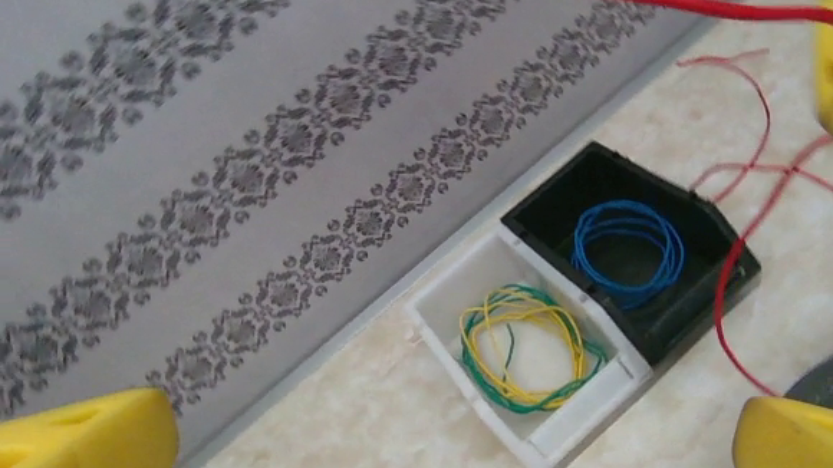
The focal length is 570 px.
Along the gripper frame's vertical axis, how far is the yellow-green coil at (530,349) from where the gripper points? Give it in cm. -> down by 26.4 cm
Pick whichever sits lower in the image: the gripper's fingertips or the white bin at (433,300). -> the gripper's fingertips
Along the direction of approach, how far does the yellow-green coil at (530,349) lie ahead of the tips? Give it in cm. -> 34.3 cm
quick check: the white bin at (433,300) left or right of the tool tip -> left
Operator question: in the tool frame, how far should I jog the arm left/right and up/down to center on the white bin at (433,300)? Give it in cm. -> left by 1.9 cm; down by 22.4 cm
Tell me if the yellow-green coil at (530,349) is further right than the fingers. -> yes
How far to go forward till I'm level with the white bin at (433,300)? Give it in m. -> 0.363 m
